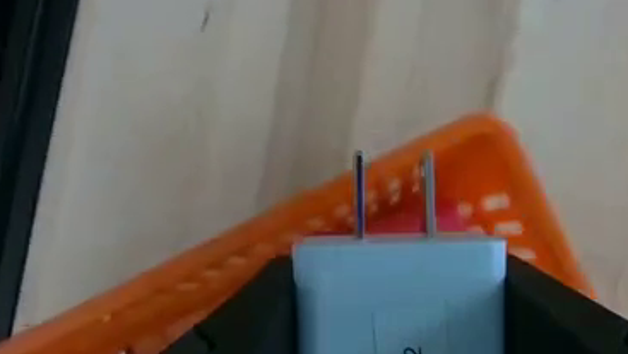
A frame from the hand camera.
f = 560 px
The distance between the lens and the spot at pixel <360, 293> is 8.8 cm.
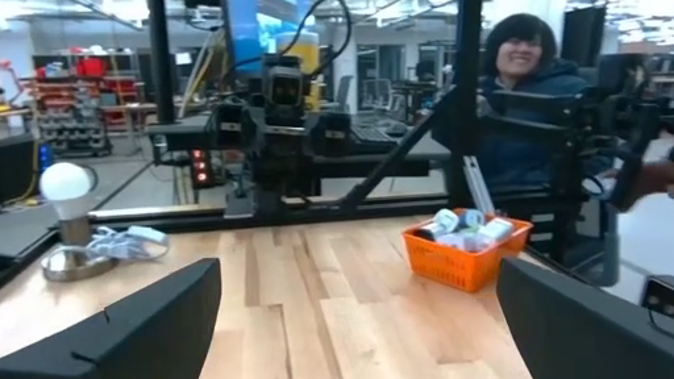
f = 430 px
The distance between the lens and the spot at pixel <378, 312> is 47.4 cm.
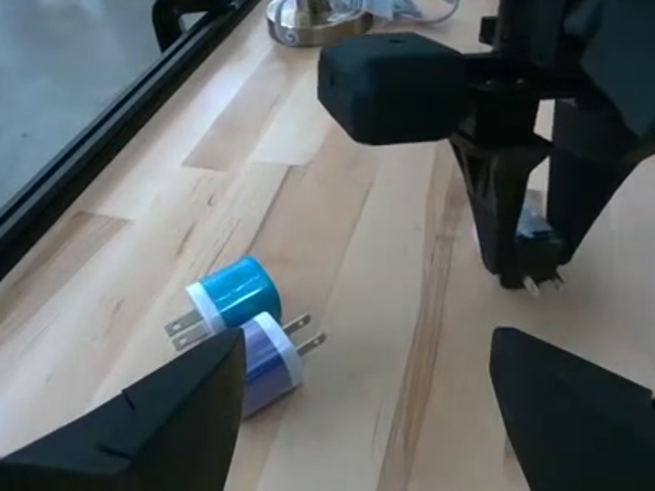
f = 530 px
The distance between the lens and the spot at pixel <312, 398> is 22.3 cm.
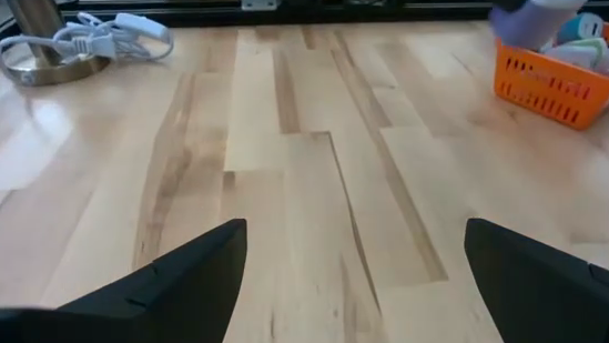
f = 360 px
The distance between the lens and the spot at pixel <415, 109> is 33.9 cm.
